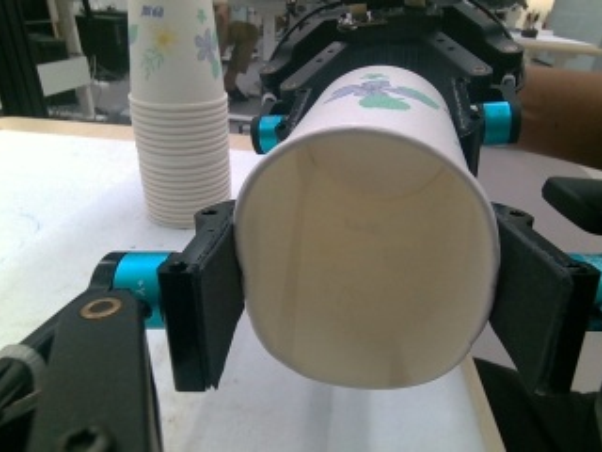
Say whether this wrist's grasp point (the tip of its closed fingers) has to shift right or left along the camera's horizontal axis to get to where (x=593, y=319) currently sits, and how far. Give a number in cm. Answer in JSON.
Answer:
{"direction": "right", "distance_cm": 4.0}

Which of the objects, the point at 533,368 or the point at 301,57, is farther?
the point at 301,57

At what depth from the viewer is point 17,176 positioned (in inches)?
16.32

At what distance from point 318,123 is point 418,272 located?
3.9cm

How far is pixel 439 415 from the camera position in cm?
19.7

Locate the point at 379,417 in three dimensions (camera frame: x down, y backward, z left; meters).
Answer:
(0.093, -0.195, -0.038)

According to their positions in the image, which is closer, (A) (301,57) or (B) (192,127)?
(A) (301,57)

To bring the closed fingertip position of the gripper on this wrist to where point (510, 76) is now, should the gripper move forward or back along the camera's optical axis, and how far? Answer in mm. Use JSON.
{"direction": "forward", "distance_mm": 45}

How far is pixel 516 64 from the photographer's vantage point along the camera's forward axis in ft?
0.520

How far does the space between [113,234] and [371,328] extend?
28.6 centimetres

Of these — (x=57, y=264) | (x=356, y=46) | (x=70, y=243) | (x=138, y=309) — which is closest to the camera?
(x=138, y=309)

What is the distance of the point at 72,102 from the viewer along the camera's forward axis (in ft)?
8.561

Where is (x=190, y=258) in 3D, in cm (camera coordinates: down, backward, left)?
(0.6, -8.0, 2.1)

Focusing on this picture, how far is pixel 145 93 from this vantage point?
0.289 meters

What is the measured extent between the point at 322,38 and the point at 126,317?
15.6cm

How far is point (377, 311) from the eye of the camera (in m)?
0.094

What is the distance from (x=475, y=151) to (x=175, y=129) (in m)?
0.223

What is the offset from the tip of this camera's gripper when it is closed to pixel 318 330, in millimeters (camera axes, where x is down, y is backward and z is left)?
(17, 17, 11)

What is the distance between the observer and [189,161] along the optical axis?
1.017 ft

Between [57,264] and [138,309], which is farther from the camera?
[57,264]

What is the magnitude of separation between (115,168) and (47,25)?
2.454 metres

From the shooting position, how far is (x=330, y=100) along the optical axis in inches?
3.85

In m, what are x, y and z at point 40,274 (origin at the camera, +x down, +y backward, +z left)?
(0.032, -0.281, 0.174)

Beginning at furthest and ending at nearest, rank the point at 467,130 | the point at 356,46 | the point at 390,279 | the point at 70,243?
the point at 70,243
the point at 356,46
the point at 467,130
the point at 390,279

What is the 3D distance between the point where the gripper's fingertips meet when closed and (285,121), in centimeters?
7.1

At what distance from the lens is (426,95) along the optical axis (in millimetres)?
105

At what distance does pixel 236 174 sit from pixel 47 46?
2376 mm
